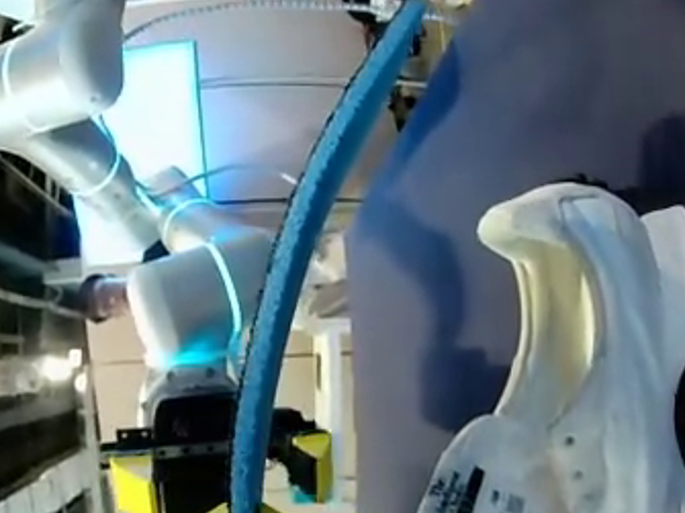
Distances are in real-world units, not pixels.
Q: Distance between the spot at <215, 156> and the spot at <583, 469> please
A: My estimate is 233.1cm.
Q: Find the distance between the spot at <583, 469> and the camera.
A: Estimated at 14.9cm.
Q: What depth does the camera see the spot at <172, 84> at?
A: About 167.8cm from the camera.
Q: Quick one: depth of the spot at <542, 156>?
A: 33.1cm or so.
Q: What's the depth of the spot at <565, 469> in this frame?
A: Its depth is about 15.2cm.
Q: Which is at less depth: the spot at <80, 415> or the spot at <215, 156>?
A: Closer: the spot at <215, 156>
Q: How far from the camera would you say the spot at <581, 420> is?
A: 15.3cm.
